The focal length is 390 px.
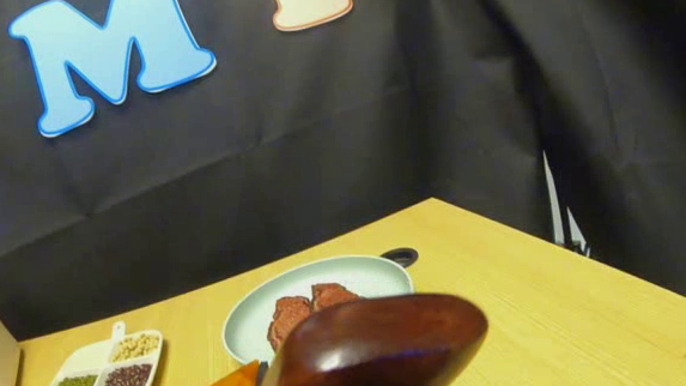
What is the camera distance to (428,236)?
0.504 metres

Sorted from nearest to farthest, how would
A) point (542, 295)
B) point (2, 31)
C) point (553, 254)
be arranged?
point (542, 295)
point (553, 254)
point (2, 31)

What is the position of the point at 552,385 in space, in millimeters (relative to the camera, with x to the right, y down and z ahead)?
(154, 148, 210)

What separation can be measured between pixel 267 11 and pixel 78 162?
0.456m

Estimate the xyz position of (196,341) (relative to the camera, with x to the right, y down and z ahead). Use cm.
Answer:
(-16.2, 19.3, 38.9)

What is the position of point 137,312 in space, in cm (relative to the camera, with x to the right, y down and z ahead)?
(-30.4, 20.4, 49.4)

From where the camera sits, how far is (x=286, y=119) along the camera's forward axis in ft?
2.152

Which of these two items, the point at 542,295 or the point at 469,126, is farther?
the point at 469,126

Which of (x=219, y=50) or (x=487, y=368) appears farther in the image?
(x=219, y=50)

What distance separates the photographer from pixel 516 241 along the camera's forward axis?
0.419 m

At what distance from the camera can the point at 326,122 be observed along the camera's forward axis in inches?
26.37

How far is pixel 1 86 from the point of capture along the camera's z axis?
464mm

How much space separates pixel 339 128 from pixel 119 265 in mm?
484

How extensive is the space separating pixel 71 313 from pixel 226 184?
0.420m

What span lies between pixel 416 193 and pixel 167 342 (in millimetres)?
527

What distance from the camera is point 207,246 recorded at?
0.644m

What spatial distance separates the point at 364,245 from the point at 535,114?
0.438 meters

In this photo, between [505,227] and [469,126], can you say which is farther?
[469,126]

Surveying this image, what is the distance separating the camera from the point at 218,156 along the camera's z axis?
632 millimetres

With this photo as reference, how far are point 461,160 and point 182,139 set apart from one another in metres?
0.507

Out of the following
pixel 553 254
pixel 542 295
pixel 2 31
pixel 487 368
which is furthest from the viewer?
pixel 2 31

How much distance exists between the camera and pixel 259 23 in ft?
2.047

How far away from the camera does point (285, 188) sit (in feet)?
2.206
